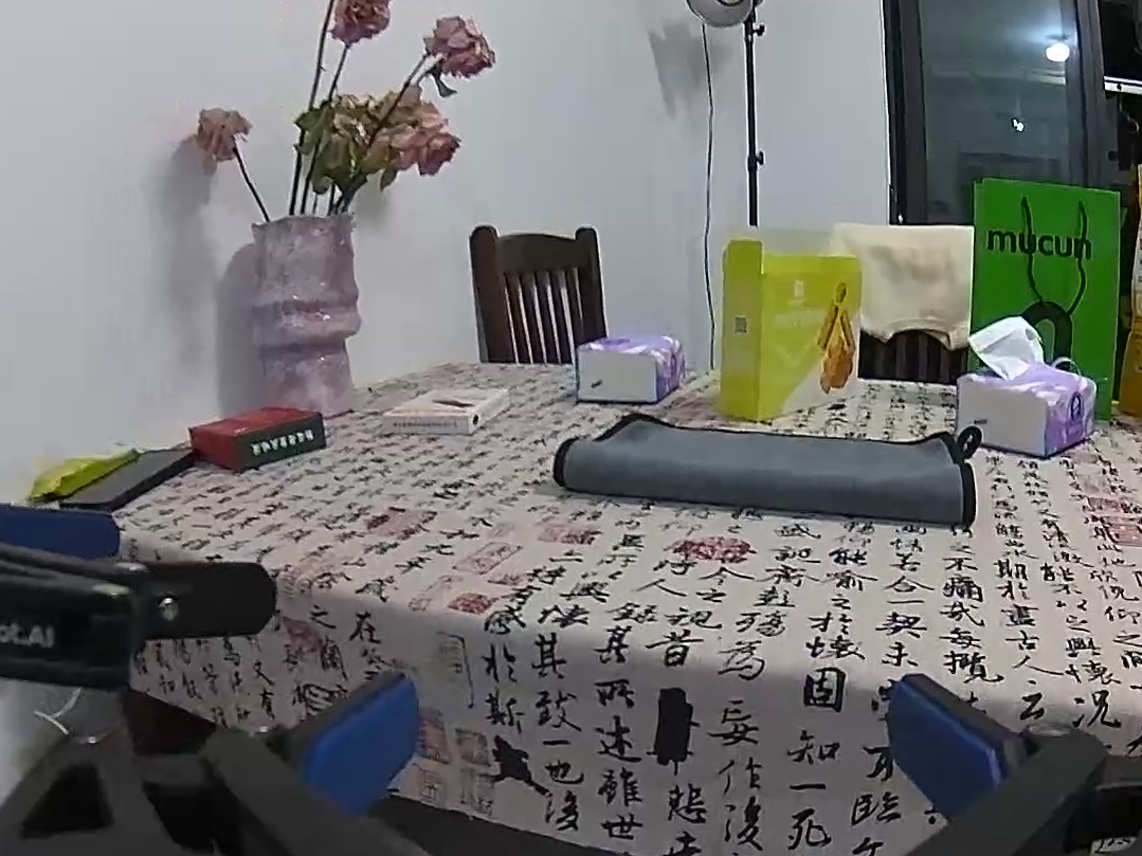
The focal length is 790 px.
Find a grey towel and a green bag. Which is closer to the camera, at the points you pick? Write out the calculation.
Grey towel: at (656, 461), depth ~ 55.0 cm
Green bag: at (1045, 241), depth ~ 78.6 cm
Depths: 55.0 < 78.6
Closer: grey towel
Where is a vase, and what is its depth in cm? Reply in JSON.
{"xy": [304, 308], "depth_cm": 81.4}
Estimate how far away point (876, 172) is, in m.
2.140
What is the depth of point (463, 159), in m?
1.247
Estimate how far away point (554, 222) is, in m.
1.565
